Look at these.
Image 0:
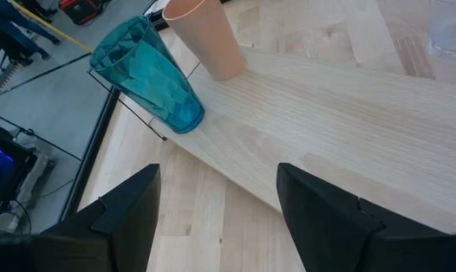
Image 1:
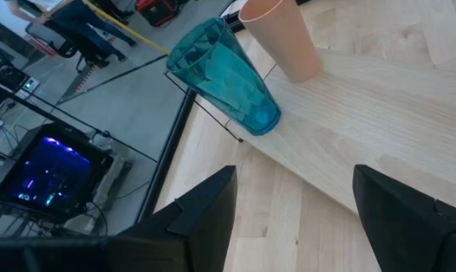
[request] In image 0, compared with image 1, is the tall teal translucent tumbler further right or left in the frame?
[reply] Left
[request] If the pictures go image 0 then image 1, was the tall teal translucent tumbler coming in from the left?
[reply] Yes
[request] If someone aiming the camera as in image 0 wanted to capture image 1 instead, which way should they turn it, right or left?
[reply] Left
